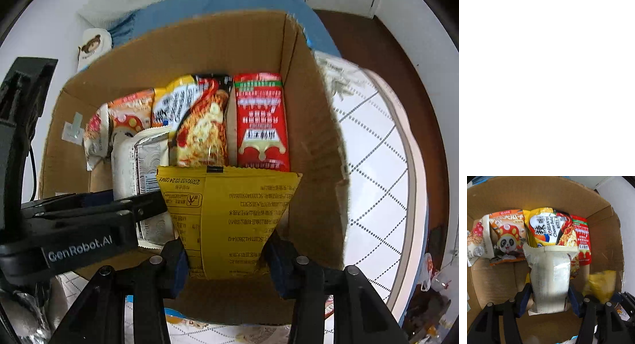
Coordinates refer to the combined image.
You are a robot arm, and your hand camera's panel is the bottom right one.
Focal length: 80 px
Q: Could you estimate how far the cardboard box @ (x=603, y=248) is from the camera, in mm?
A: Approximately 163 millimetres.
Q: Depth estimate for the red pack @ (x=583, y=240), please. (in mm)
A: It's roughly 189 millimetres from the lens.
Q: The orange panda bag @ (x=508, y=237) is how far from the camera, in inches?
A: 4.6 inches, roughly.
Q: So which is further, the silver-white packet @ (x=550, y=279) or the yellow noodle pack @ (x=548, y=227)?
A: The yellow noodle pack, I'd say.
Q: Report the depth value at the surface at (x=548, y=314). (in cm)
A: Around 14.1 centimetres.
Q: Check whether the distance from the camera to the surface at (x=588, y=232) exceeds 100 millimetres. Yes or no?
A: Yes.
